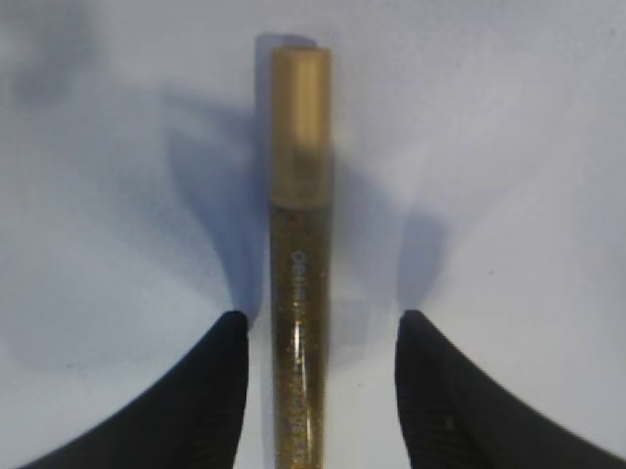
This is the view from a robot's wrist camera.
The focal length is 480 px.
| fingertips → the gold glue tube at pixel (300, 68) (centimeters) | 6.7 |
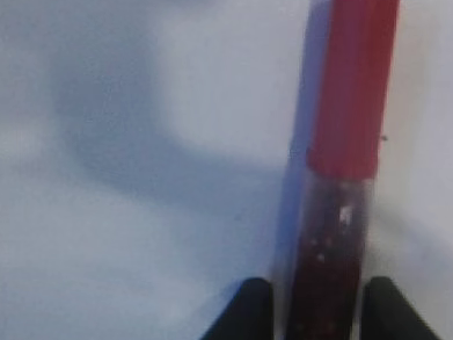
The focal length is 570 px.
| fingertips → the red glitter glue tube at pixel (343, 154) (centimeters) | 4.0 |
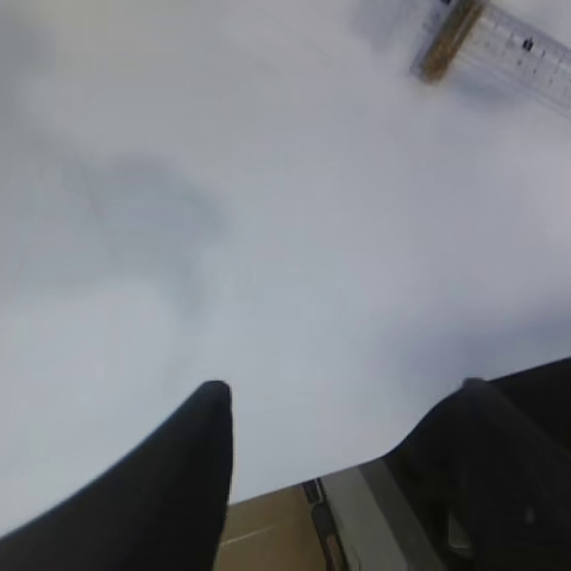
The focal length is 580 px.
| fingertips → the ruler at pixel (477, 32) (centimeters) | 26.5 |
